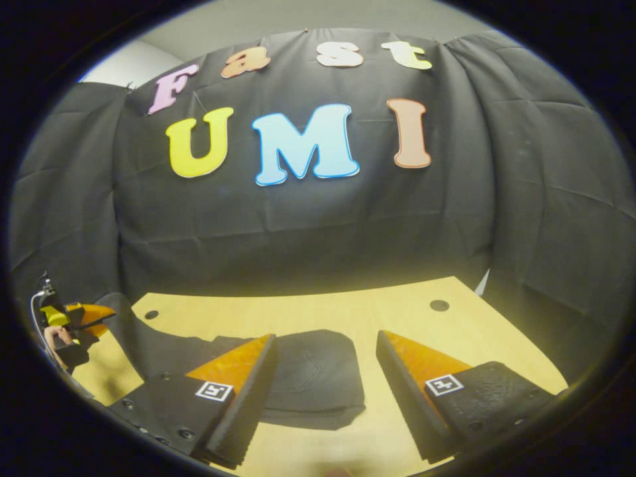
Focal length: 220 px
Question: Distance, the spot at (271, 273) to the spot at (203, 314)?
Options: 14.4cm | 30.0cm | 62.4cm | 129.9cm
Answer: 30.0cm

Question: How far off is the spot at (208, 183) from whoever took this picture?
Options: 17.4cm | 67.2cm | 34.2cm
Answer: 67.2cm

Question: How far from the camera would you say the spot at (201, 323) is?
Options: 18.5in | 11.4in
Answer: 18.5in

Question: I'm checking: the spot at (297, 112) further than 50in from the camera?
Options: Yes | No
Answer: No

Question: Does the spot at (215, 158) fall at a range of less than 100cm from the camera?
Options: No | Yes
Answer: Yes

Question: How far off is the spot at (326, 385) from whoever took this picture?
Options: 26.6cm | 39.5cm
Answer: 26.6cm

